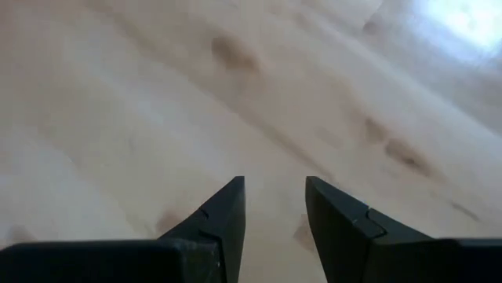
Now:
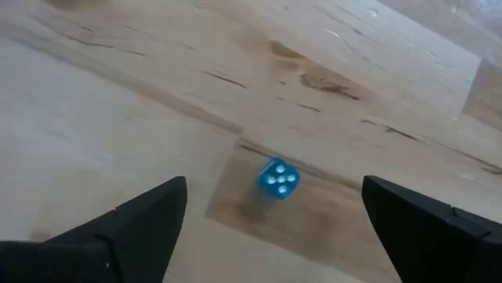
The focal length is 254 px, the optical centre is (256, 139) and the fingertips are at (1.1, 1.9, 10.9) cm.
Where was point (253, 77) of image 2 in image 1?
[349, 140]
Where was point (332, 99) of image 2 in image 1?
[407, 168]
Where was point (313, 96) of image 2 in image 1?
[392, 163]
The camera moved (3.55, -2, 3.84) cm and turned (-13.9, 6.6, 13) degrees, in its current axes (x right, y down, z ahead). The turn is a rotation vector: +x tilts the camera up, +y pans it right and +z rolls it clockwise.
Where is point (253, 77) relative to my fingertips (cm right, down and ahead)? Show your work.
Match in image 1: (349, 140)
Lens distortion: small
With the camera's turn undone = (349, 140) rotated by (13.9, -6.6, -13) degrees = (311, 61)
Disparity in x = 311 - 253 = 58 px
Pixels from centre = 311 - 256 = 55 px
Depth = (focal length · move right - pixels from centre · move ahead) / disparity = (254 · 3.55 - 55 · 3.84) / 58 = (901.7 - 211.2) / 58 = 690.5 / 58 = 11.9 cm
Right of the camera = (x - centre x) · depth / focal length = (253 - 256) · 11.9 / 254 = -0.1 cm
Down from the camera = (y - centre y) · depth / focal length = (77 - 139) · 11.9 / 254 = -2.9 cm
From the fingertips = (right, down, depth) - fingertips = (-0.1, -2.9, 11.9) - (1.1, 1.9, 10.9) = (-1.2, -4.8, 1.0) cm
Between the fingers? no
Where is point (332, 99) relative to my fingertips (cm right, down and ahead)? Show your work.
Match in image 1: (407, 168)
Lens distortion: small
With the camera's turn undone = (407, 168) rotated by (13.9, -6.6, -13) degrees = (368, 76)
Disparity in x = 368 - 332 = 36 px
Pixels from centre = 368 - 256 = 112 px
Depth = (focal length · move right - pixels from centre · move ahead) / disparity = (254 · 3.55 - 112 · 3.84) / 36 = (901.7 - 430.08) / 36 = 471.62 / 36 = 13.1 cm
Right of the camera = (x - centre x) · depth / focal length = (332 - 256) · 13.1 / 254 = 3.9 cm
Down from the camera = (y - centre y) · depth / focal length = (99 - 139) · 13.1 / 254 = -2.1 cm
From the fingertips = (right, down, depth) - fingertips = (3.9, -2.1, 13.1) - (1.1, 1.9, 10.9) = (2.8, -4.0, 2.2) cm
Between the fingers? no
